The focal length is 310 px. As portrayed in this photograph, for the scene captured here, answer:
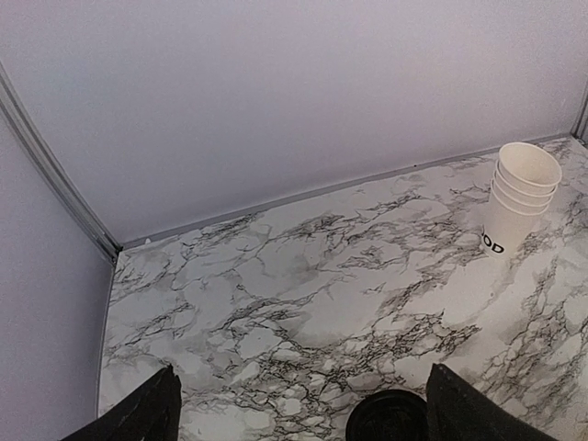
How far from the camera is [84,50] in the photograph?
1.037 ft

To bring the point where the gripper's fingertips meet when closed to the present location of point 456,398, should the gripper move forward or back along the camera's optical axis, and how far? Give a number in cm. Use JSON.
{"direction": "back", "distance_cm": 2.3}

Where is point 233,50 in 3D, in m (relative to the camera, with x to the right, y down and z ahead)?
(-0.092, -0.245, 0.379)

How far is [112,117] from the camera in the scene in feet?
1.311

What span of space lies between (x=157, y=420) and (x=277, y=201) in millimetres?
499

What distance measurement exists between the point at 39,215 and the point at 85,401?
310mm

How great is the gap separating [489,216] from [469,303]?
123mm

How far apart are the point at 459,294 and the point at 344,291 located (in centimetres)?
16.2

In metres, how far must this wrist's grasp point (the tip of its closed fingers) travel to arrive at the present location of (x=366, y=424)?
0.233

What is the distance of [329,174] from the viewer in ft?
1.849

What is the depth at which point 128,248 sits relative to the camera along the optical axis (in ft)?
1.859

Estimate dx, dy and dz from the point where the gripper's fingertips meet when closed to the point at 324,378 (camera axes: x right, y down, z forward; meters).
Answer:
(0.029, 0.128, 0.248)

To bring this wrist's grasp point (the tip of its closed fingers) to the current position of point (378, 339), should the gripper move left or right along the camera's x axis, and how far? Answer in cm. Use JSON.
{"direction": "right", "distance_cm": 9.7}

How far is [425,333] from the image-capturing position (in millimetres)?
354

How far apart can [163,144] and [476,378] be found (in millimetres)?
554

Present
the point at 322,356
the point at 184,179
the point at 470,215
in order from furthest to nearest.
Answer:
the point at 184,179 > the point at 470,215 > the point at 322,356

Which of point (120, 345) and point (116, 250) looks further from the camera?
point (116, 250)

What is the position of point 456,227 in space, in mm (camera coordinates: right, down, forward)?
(250, 1, 454)

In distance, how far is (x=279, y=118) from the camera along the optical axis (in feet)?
1.537

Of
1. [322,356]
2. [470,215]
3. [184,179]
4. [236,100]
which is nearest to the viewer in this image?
[322,356]

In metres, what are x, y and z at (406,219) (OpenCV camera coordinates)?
(0.174, -0.013, 0.485)

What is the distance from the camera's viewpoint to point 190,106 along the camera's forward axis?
42.3cm

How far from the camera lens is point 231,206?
22.46 inches

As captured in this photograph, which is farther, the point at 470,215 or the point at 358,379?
the point at 470,215

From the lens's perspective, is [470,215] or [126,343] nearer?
[126,343]

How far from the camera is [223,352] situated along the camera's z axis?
1.259ft

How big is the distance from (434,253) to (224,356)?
1.087 feet
